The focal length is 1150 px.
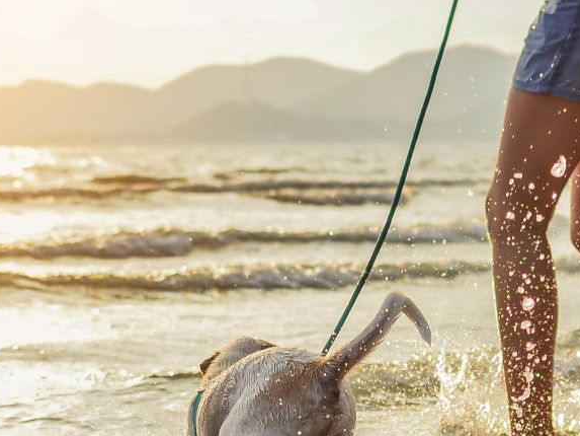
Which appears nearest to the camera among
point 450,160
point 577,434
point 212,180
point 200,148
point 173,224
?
point 577,434

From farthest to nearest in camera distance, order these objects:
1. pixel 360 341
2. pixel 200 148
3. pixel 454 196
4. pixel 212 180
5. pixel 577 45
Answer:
pixel 200 148 → pixel 212 180 → pixel 454 196 → pixel 577 45 → pixel 360 341

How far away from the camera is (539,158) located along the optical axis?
11.4 feet

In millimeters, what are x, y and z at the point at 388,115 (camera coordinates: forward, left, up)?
(74444, -6329, 6658)

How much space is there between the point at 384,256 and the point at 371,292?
2.90m

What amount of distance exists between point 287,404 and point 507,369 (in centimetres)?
115

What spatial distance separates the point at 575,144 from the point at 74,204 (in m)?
15.3

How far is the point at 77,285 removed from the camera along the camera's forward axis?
28.8ft

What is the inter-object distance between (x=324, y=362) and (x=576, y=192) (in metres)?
1.19

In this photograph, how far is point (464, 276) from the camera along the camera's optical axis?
9591 mm

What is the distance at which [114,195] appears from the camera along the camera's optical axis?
1935 cm

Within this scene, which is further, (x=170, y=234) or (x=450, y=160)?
(x=450, y=160)

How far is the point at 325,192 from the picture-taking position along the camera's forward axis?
64.5 feet

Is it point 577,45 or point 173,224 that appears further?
point 173,224

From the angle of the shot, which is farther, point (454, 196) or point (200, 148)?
point (200, 148)

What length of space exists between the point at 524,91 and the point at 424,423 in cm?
160

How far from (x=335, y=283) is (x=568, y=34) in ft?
20.0

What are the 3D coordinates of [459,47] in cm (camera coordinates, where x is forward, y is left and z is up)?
(432, -63, 64)

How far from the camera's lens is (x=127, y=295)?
8479mm

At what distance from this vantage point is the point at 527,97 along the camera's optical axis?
348cm

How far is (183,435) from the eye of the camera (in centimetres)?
427

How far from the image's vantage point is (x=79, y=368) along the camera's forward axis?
5495mm

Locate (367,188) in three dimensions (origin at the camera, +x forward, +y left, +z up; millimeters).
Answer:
(20549, -1384, 535)
